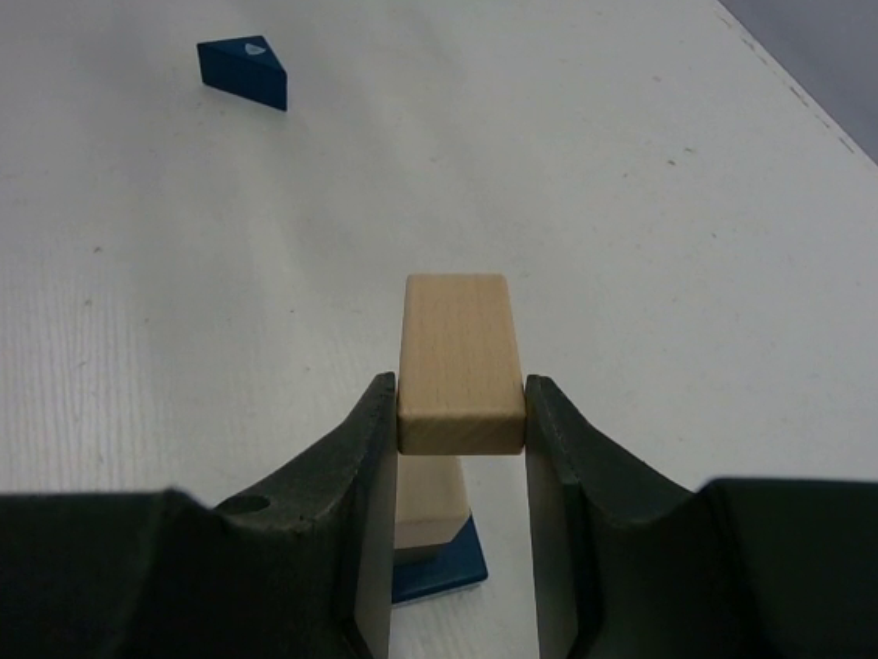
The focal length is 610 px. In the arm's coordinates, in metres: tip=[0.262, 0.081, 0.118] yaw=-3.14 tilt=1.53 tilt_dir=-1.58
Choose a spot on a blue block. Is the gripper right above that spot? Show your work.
Blue block: at (241, 67)
Where the gripper would land: (468, 377)
Gap right in the image: about -0.118 m
Gap up in the image: about 0.263 m
Image right, in the arm's axes = (cos(yaw), sin(yaw)) = (cos(-3.14), sin(-3.14)) = (-1.000, -0.002)
Image up, in the arm's axes = (-sin(yaw), cos(yaw)) = (0.002, -1.000)
Move = gap right * image right + gap up * image up = -0.118 * (-1.000, -0.002) + 0.263 * (0.002, -1.000) = (0.119, -0.263) m
New position = tip + move = (0.262, 0.081) + (0.119, -0.263) = (0.381, -0.182) m
Distance to move = sqrt(0.119^2 + (-0.263)^2) = 0.289 m
Lined up (within 0.02 m)? 0.289 >= 0.02, so no
